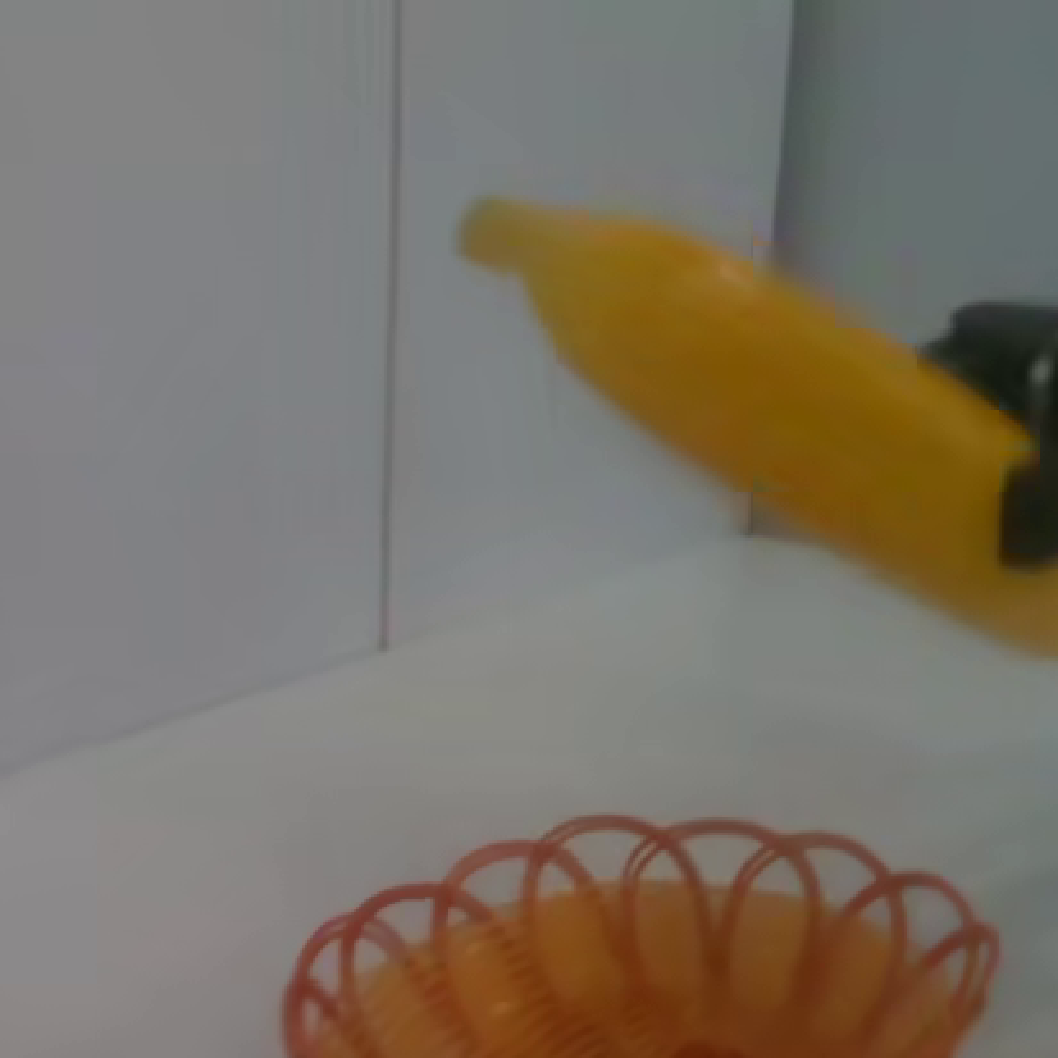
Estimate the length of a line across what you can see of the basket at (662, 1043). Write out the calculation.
True span ≈ 14.9 cm
Edges: (285, 1023), (972, 1023)
Apparent span = 972 − 285 = 687 px
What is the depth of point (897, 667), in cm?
71.1
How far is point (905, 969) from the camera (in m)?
0.379
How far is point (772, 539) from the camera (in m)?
0.945
